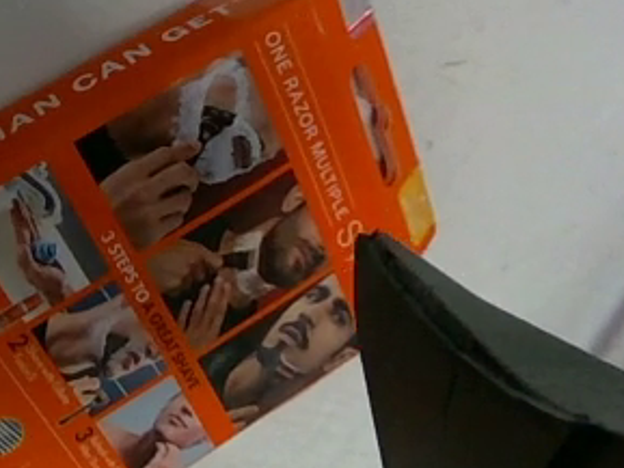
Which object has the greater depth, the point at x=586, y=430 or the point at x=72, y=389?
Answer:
the point at x=72, y=389
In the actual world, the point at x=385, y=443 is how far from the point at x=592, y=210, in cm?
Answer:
18.4 cm
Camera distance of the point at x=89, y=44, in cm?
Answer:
18.5 cm
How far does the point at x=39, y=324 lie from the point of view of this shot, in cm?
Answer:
17.9 cm
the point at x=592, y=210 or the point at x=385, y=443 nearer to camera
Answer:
the point at x=385, y=443
